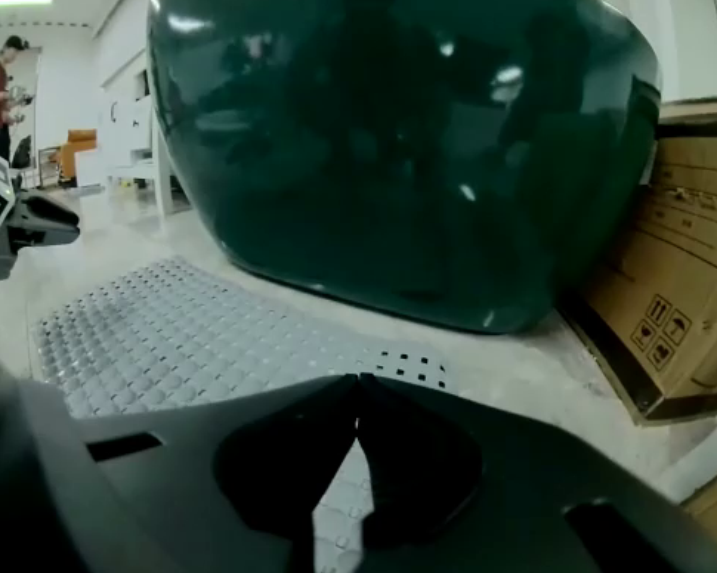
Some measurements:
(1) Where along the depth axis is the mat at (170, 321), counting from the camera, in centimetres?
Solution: 29.3 cm
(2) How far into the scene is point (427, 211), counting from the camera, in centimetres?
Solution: 27.1 cm
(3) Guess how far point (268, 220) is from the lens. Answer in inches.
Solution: 13.8 in
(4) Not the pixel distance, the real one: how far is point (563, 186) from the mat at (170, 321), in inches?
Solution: 23.4 in
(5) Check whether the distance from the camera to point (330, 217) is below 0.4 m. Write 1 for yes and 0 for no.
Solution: 1
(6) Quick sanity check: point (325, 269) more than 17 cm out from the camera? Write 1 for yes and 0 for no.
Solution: 1
